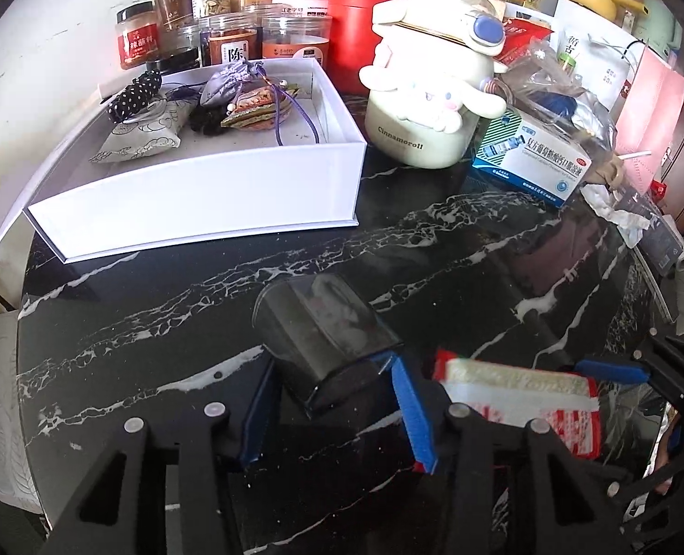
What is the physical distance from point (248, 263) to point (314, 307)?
0.074 m

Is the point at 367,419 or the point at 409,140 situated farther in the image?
the point at 409,140

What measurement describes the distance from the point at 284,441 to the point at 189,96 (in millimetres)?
324

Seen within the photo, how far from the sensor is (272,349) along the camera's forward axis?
9.9cm

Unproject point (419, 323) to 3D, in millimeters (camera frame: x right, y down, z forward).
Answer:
(42, 25, 149)

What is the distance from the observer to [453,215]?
203 millimetres

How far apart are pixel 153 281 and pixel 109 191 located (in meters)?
0.061

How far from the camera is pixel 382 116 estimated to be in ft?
0.650

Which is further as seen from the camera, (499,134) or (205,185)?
(499,134)

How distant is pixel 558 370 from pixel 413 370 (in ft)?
0.407

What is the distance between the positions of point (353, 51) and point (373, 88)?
0.187 metres

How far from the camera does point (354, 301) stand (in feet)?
0.346

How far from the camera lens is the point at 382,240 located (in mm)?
179

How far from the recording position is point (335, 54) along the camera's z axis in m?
0.280

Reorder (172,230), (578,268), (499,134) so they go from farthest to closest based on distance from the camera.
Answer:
1. (499,134)
2. (578,268)
3. (172,230)

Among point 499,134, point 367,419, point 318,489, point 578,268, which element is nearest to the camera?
point 318,489

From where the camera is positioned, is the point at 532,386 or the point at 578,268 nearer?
the point at 532,386

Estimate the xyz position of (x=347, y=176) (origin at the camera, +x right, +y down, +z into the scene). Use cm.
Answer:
(0.3, -5.5, 14.8)

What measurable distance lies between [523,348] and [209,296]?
7.34 inches

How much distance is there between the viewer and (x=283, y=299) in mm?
102

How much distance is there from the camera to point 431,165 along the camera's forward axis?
22.1 centimetres

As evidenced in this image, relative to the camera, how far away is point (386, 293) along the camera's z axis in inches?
6.18

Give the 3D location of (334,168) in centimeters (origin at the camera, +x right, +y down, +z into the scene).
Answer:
(-0.4, -5.7, 14.2)
